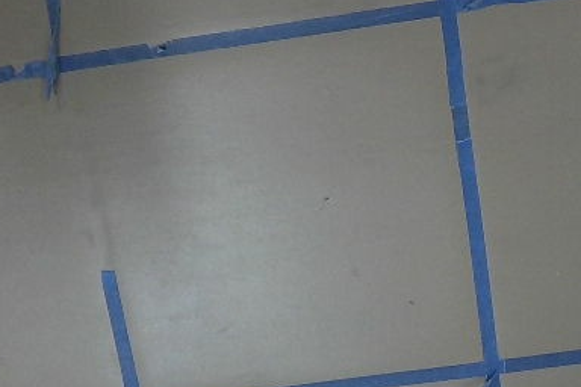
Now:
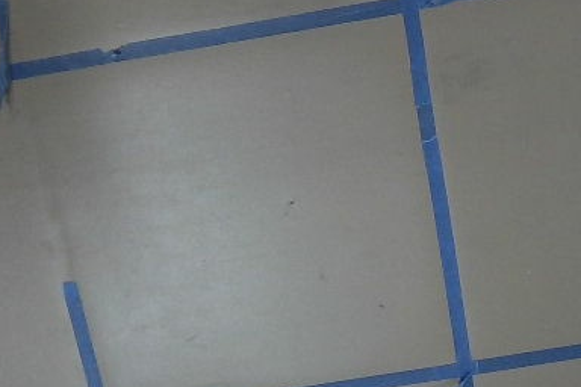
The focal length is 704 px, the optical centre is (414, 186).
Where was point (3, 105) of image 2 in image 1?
[51, 96]
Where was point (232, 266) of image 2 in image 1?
[266, 259]
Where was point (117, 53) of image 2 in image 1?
[162, 49]
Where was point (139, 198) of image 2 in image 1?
[179, 190]
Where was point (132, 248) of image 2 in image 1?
[170, 239]
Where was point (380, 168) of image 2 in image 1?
[414, 167]
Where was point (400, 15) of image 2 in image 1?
[438, 18]
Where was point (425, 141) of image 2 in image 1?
[459, 141]
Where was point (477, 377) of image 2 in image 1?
[504, 376]
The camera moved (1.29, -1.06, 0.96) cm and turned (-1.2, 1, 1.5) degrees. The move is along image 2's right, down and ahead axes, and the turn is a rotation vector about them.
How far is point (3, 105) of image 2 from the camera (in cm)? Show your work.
Match in image 1: (51, 96)
Lens distortion: small
With the camera's turn undone = (51, 96) rotated by (1.2, -1, -1.5) degrees = (32, 90)
Parallax in x = 32 − 3 = 29 px
Pixels from centre = 32 − 414 = -382 px
Depth = (focal length × move right − pixels from centre × move ahead) ÷ parallax = (704 × 1.29 − (-382) × 0.96) ÷ 29 = (908.16 − (-366.72)) ÷ 29 = 1274.88 ÷ 29 = 44.0 cm
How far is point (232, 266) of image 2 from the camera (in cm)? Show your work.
Match in image 1: (266, 259)
Lens distortion: small
With the camera's turn undone = (266, 259) rotated by (1.2, -1, -1.5) degrees = (255, 248)
Parallax in x = 255 − 232 = 23 px
Pixels from centre = 255 − 414 = -159 px
Depth = (focal length × move right − pixels from centre × move ahead) ÷ parallax = (704 × 1.29 − (-159) × 0.96) ÷ 23 = (908.16 − (-152.64)) ÷ 23 = 1060.8 ÷ 23 = 46.1 cm
